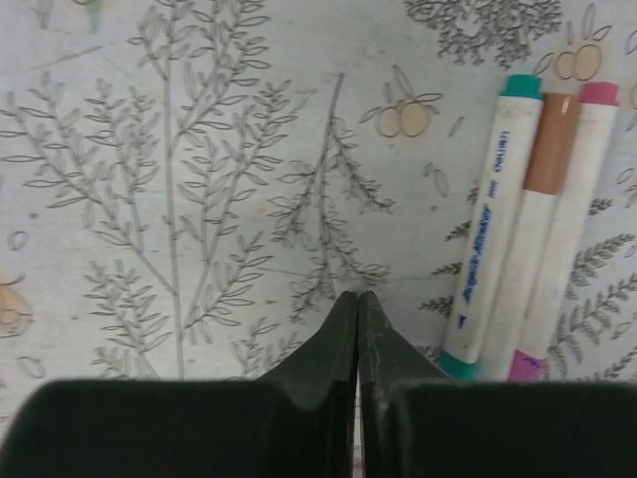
From this vantage point, how far off is the point at (104, 241)?
Answer:
approx. 13.7 cm
What's the z-distance of the point at (320, 24) from the camera?
Answer:
approx. 12.8 cm
Work out how far the point at (154, 190) is from the camera's viewpoint.
Answer:
approx. 13.5 cm
Could you estimate how far the point at (264, 360) is from the camera?
Answer:
approx. 15.3 cm
distance from camera to the point at (493, 165)?
Answer:
approx. 13.8 cm
Is the point at (536, 299) out past 8 cm from the camera? Reply YES or NO.
Answer:
YES
Estimate how far from the lens the point at (328, 250) is.
Answer:
approx. 14.5 cm
The point at (493, 165) and the point at (320, 24): distance?
Answer:
approx. 6.6 cm
